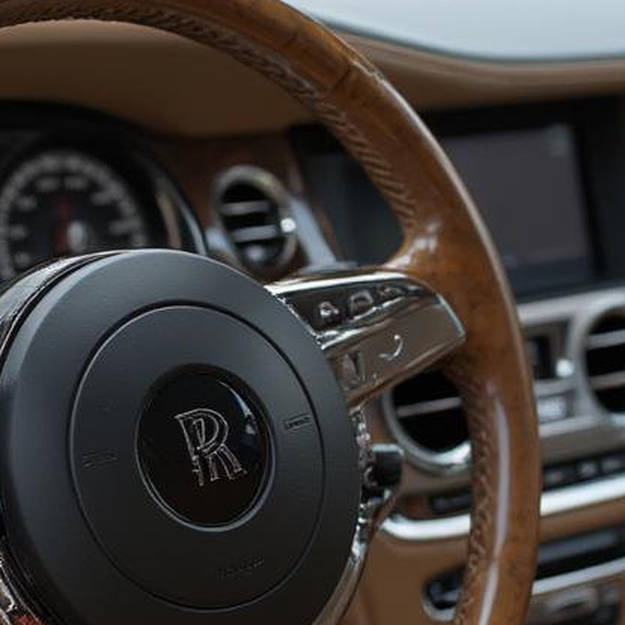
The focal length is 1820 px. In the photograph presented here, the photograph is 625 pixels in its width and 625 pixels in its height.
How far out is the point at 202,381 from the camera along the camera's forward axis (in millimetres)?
1184

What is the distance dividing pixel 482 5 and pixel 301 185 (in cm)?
47

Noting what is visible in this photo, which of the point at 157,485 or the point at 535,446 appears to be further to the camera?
the point at 535,446

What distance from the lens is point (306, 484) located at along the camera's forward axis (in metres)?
1.21

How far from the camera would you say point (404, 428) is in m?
1.81

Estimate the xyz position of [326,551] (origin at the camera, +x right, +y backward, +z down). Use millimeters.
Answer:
(10, -1223, 161)

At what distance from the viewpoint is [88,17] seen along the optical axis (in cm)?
126

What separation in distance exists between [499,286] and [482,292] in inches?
0.6

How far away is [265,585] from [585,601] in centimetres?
82

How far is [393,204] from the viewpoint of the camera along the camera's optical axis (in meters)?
1.42

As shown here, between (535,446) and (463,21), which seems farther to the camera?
(463,21)

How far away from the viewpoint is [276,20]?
1303 mm

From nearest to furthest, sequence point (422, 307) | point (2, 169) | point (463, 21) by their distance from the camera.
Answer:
1. point (422, 307)
2. point (2, 169)
3. point (463, 21)

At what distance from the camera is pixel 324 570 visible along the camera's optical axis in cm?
122

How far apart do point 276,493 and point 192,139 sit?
645mm

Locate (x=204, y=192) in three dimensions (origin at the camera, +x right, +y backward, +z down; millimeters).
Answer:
(-104, -1758, -115)

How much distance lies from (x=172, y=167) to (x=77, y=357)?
63 cm

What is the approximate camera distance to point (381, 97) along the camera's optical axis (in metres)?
1.36

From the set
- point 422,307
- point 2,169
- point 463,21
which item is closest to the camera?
point 422,307

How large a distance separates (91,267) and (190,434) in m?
0.13

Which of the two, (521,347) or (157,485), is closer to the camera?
(157,485)

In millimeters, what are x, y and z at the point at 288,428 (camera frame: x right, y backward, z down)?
(-16, -1213, 77)

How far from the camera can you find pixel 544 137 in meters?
2.09
